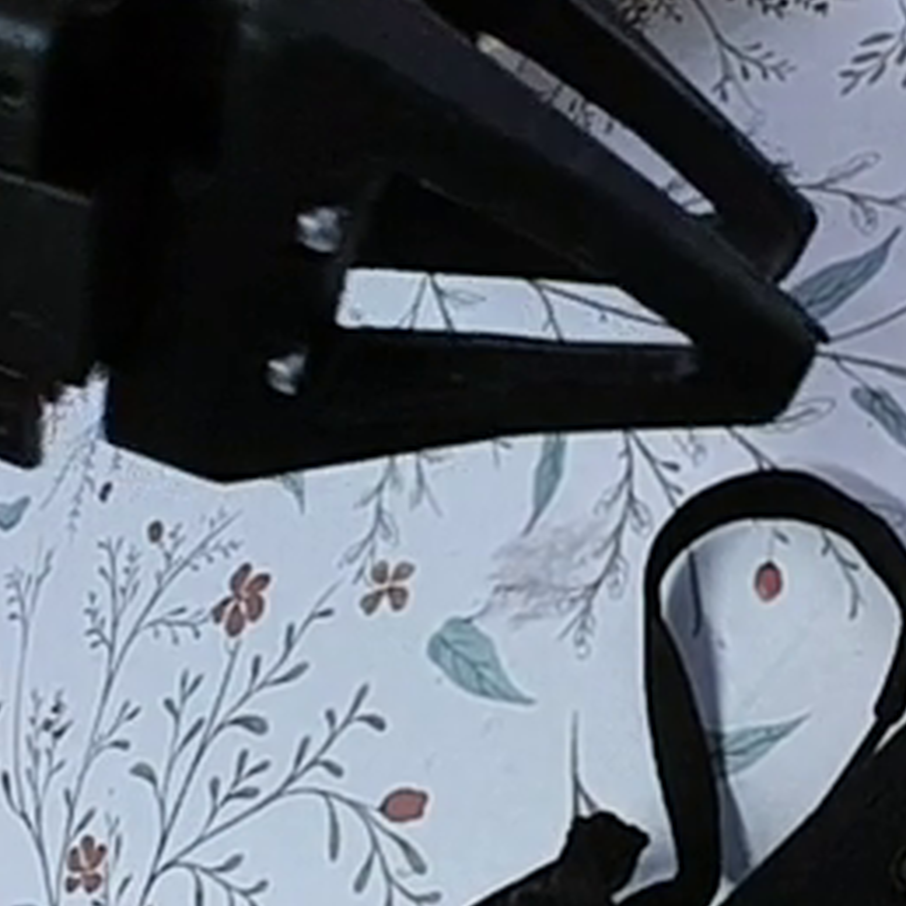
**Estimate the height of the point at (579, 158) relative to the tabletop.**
11.0 centimetres

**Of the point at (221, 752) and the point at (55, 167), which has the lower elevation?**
the point at (221, 752)

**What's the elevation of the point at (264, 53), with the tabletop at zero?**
14.0 centimetres

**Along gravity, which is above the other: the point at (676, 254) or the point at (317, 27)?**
the point at (317, 27)

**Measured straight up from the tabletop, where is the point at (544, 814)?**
0.0 centimetres

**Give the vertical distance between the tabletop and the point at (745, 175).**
7.6 centimetres

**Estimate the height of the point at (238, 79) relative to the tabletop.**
13.8 centimetres

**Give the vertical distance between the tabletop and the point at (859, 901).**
4.4 centimetres

